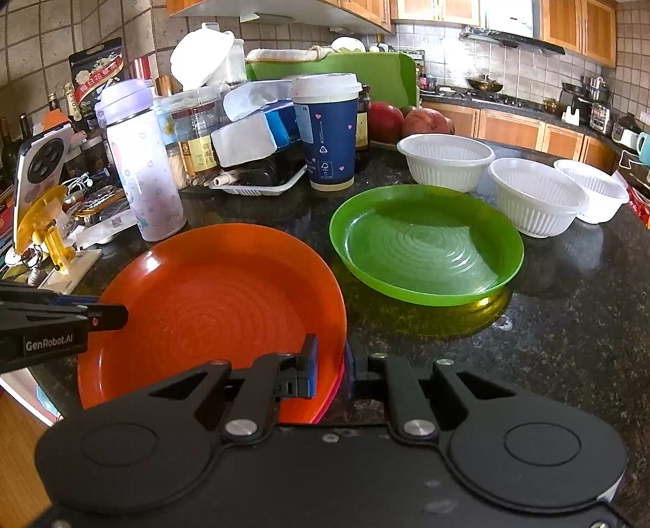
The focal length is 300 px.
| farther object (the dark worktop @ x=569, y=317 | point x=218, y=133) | Point x=218, y=133. |
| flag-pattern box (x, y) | No flag-pattern box in this image. |
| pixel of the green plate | x=427, y=244 |
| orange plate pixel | x=211, y=309 |
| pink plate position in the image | x=331, y=386 |
